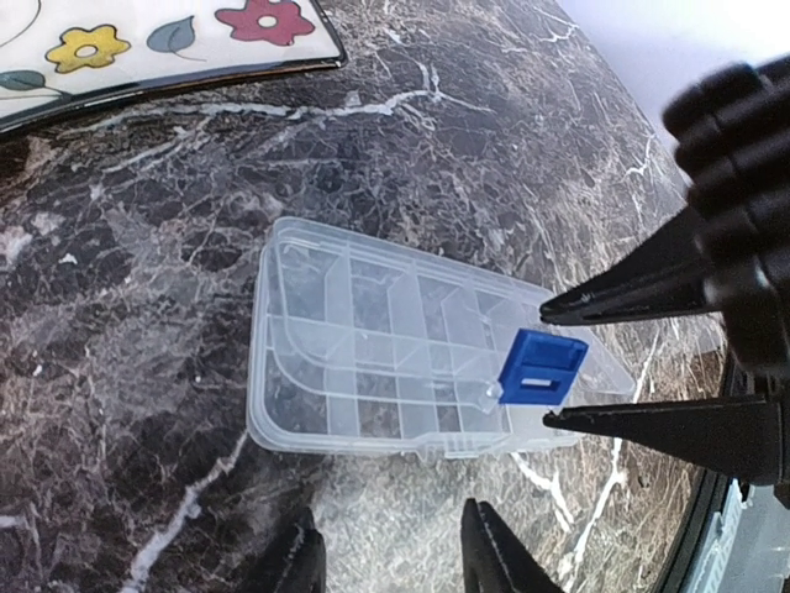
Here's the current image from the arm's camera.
Q: What planar nudge makes the fingers point straight at the flowered plate at pixel x=72, y=54? Tell me briefly.
A: 12.1 centimeters left and 12.6 centimeters up in the gripper frame.
Q: What's the forward offset of the blue latch at pixel x=541, y=367 from the fingertips along the tool axis? Tell me briefly.
A: That'd be 4.6 centimeters.
